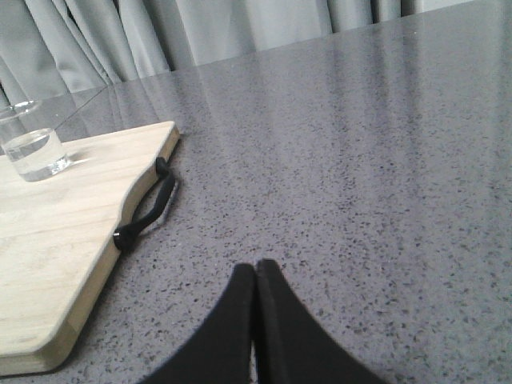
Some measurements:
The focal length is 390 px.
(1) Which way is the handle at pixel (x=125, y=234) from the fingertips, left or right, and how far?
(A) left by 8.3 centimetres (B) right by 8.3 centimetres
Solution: (A)
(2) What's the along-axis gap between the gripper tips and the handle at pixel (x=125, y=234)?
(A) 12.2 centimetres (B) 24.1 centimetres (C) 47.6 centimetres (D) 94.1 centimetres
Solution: (A)
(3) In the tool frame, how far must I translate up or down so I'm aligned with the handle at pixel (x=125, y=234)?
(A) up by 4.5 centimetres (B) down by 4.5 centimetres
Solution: (B)
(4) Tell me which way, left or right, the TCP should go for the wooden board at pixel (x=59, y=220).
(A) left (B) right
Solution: (A)
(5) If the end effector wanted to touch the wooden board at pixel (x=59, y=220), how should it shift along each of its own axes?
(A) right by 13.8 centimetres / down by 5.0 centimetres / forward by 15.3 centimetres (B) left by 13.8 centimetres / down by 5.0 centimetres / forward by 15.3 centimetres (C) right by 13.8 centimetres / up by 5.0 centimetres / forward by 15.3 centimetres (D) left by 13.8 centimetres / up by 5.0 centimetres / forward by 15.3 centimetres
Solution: (B)
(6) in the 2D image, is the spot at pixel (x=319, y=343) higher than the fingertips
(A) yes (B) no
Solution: (B)
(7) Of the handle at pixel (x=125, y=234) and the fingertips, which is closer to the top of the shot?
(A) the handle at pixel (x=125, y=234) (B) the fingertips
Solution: (A)
